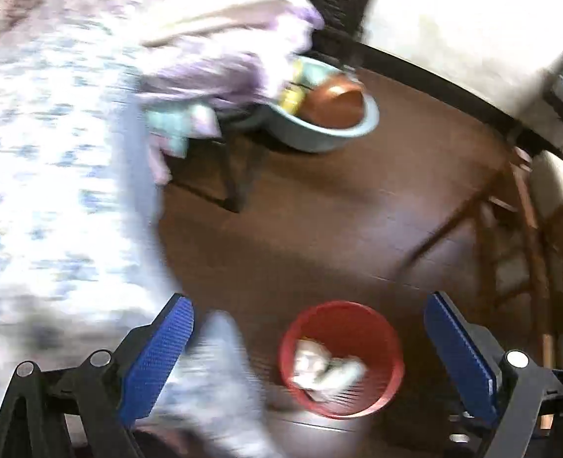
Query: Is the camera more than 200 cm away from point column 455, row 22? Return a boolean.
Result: False
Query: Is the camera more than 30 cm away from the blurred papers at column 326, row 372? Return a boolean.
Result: True
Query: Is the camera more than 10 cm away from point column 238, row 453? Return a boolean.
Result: True
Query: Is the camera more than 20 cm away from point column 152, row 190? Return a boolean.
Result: True
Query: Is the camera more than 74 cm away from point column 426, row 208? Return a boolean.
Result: True
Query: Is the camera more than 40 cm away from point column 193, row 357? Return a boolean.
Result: False
